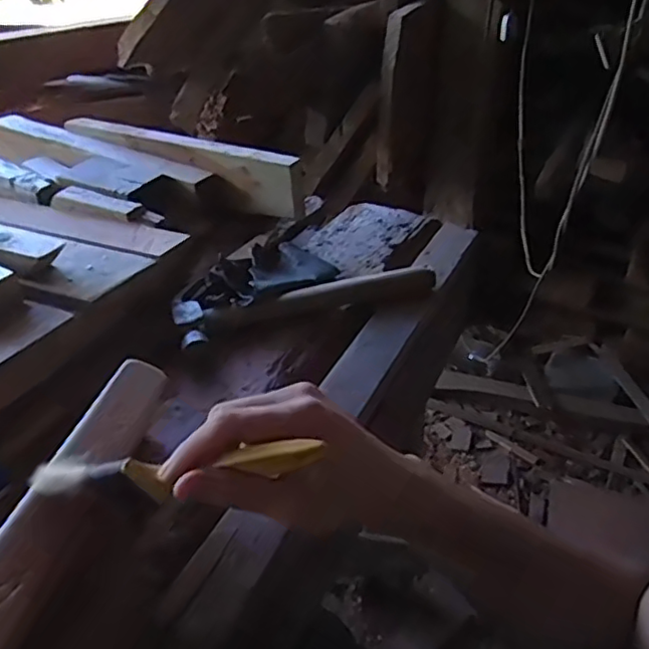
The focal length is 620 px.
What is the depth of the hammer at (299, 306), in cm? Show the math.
Edge pixels: (176, 326), (432, 271)
Actual size across the line of sight ≈ 28.2 cm
Size in the image = √((432 − 176)² + (326 − 271)²) = 262 px
Depth = focal length × actual size ÷ size in the image = 620 × 28.2 ÷ 262 = 66.7 cm
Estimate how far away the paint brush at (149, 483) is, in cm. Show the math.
Edge pixels: (29, 483), (320, 456)
Actual size across the line of sight ≈ 16.6 cm
Size in the image = √((320 − 29)² + (483 − 456)²) = 292 px
Depth = focal length × actual size ÷ size in the image = 620 × 16.6 ÷ 292 = 35.2 cm
